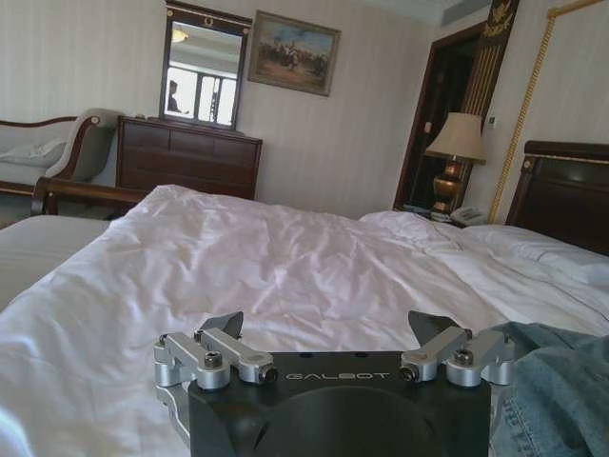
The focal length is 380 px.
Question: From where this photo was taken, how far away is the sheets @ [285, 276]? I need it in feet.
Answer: Approx. 3.0 feet.

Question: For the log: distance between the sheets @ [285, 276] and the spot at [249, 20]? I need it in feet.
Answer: Approx. 10.0 feet.

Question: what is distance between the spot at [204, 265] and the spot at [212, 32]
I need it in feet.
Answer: Approx. 9.8 feet.

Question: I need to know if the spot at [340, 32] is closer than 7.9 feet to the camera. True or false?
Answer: False.

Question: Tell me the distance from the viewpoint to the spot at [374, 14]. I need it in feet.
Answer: Approx. 11.3 feet.

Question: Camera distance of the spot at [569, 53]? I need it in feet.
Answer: Approx. 6.7 feet.

